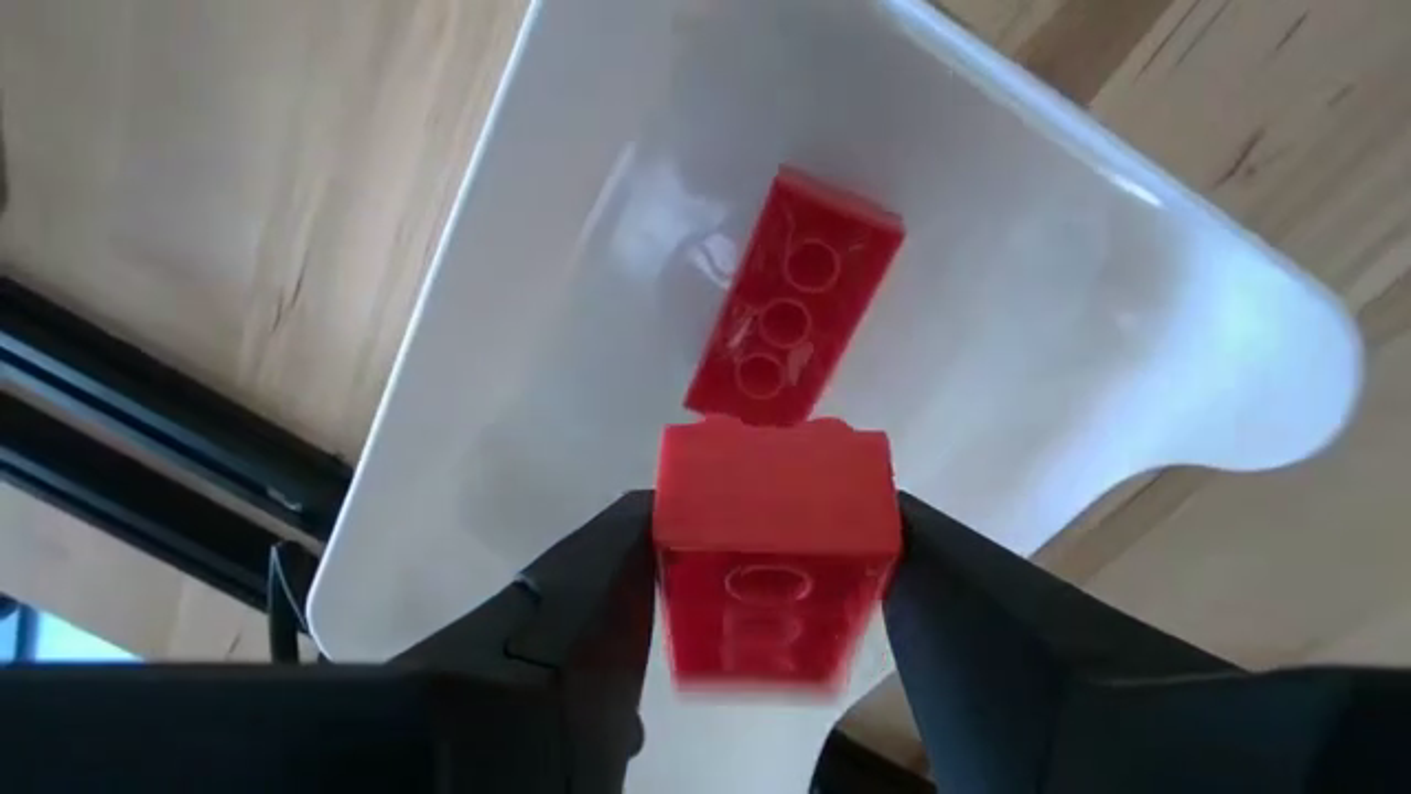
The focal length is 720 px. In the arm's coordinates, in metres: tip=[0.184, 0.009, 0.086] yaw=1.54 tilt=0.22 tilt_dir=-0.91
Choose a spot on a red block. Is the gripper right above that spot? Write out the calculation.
Red block: pixel (777, 519)
Spot straight below the gripper: (776, 528)
Gap right in the image ≈ 0.001 m
Gap up in the image ≈ 0.012 m
Image right, in the arm's axes = (cos(yaw), sin(yaw)) = (cos(1.54), sin(1.54)) = (0.031, 1.000)
Image up, in the arm's axes = (-sin(yaw), cos(yaw)) = (-1.000, 0.031)
Move = gap right × image right + gap up × image up = 0.001 × (0.031, 1.000) + 0.012 × (-1.000, 0.031) = (-0.012, 0.001) m
New position = tip + move = (0.184, 0.009) + (-0.012, 0.001) = (0.172, 0.010) m
Length of the move = √((-0.012)² + 0.001²) = 0.012 m
Lined up (within 0.02 m)? 0.012 < 0.02, so yes
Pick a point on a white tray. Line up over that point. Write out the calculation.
White tray: pixel (1099, 342)
Spot straight below the gripper: (776, 528)
Gap right in the image ≈ 0.076 m
Gap up in the image ≈ -0.006 m (measured in the arm's xy plane; from this camera angle, the point appears above the landing spot)
Image right, in the arm's axes = (cos(yaw), sin(yaw)) = (cos(1.54), sin(1.54)) = (0.031, 1.000)
Image up, in the arm's axes = (-sin(yaw), cos(yaw)) = (-1.000, 0.031)
Move = gap right × image right + gap up × image up = 0.076 × (0.031, 1.000) + (-0.006) × (-1.000, 0.031) = (0.008, 0.076) m
New position = tip + move = (0.184, 0.009) + (0.008, 0.076) = (0.192, 0.085) m
Length of the move = √(0.008² + 0.076²) = 0.076 m
Lined up before moving (within 0.02 m)? 0.076 ≥ 0.02, so no
